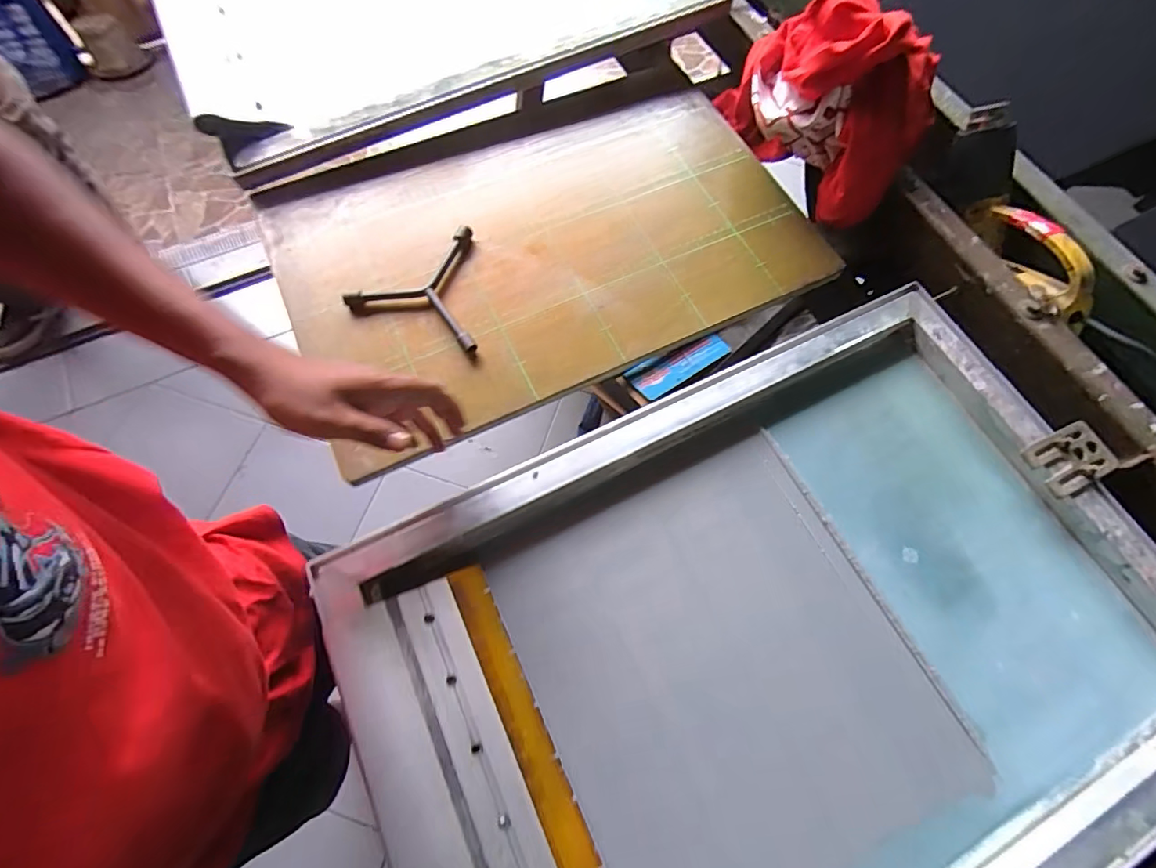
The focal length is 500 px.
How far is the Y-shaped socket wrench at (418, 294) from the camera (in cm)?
54.6
